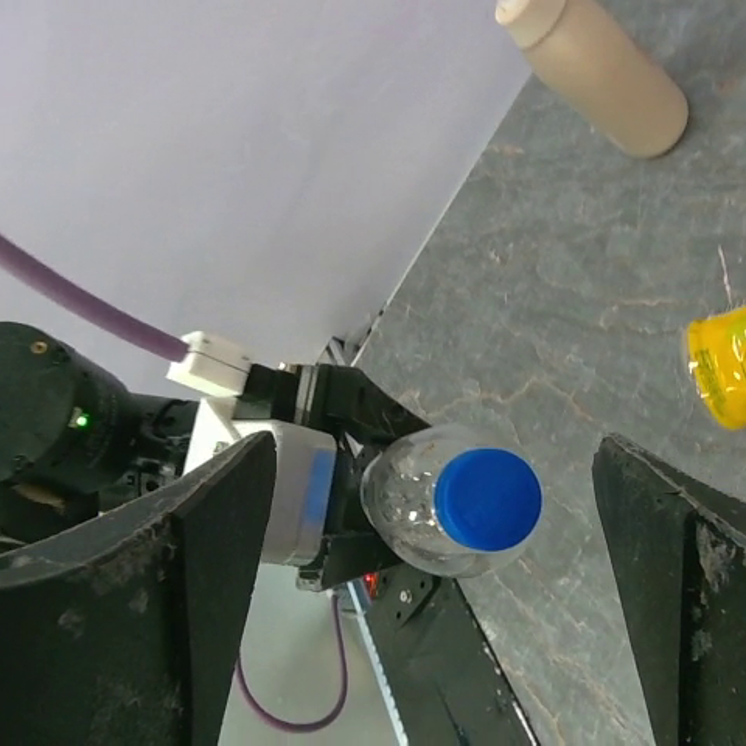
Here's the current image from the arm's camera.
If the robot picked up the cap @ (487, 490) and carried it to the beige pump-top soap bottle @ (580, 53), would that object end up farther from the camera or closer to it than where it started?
farther
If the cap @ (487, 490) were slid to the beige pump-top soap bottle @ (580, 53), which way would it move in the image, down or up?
up
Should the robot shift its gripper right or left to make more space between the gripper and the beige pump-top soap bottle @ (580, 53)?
left
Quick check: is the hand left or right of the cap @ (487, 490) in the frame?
left
